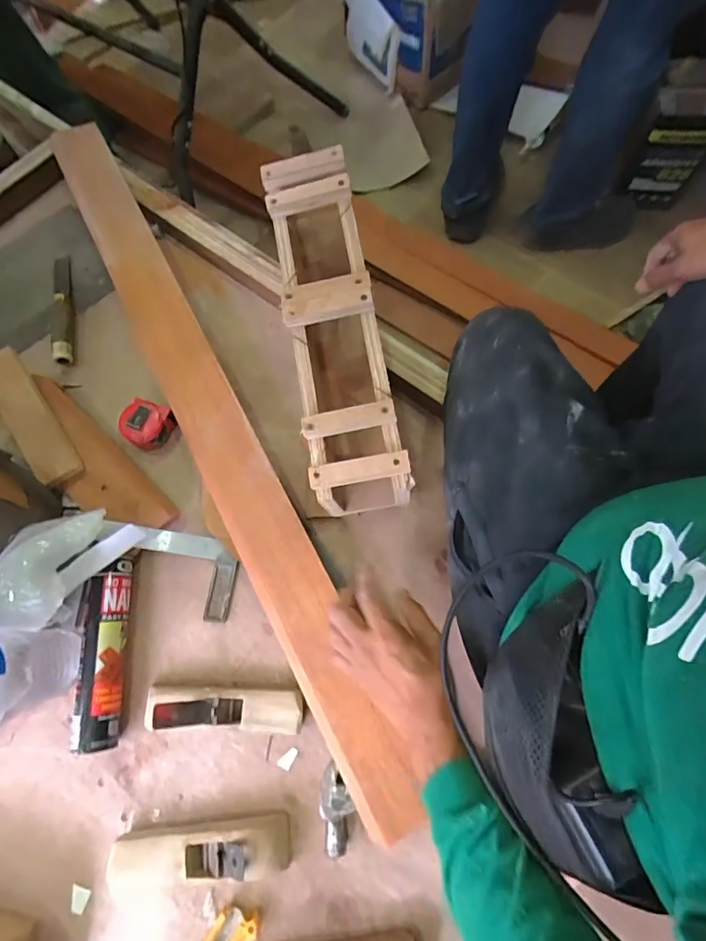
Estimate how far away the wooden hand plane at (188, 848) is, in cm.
50.2
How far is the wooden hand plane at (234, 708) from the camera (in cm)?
53.3
